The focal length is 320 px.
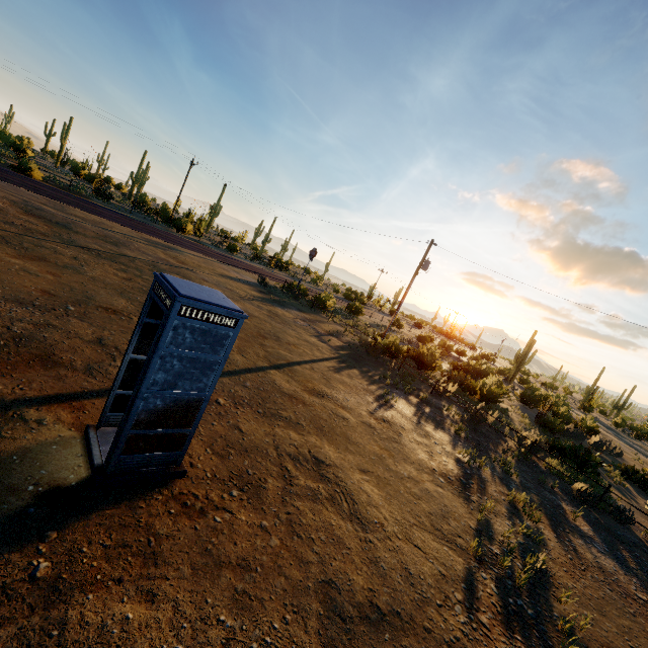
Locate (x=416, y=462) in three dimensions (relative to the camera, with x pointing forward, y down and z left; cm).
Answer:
(913, 390, -261)

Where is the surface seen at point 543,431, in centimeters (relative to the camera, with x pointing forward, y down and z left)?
(2162, 720, -1463)

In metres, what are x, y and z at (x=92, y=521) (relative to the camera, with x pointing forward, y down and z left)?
(3.71, 2.27, 2.65)

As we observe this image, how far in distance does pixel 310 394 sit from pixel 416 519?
4.71 metres

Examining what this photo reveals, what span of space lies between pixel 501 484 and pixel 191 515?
9.85m

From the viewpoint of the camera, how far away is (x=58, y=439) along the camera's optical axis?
4.56 meters

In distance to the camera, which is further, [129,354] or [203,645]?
[129,354]

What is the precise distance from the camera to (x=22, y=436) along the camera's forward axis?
4.36 metres

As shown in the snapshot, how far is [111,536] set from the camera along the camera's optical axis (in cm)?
366

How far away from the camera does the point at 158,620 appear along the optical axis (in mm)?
3121

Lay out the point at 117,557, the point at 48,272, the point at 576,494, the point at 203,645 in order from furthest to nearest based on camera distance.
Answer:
the point at 576,494 > the point at 48,272 > the point at 117,557 > the point at 203,645

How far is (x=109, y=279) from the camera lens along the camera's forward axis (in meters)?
12.0

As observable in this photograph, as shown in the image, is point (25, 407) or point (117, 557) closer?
point (117, 557)

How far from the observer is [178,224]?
3578 centimetres

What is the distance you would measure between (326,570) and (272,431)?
316 cm

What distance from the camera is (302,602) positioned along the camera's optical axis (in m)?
3.94

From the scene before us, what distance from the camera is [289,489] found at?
5762mm

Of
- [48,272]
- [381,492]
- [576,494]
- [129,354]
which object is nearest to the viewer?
[129,354]

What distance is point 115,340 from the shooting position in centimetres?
792

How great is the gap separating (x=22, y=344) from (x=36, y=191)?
20.8 metres

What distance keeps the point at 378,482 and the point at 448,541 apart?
169cm

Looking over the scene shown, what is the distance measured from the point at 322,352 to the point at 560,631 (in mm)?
11734

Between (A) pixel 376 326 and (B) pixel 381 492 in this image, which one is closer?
(B) pixel 381 492
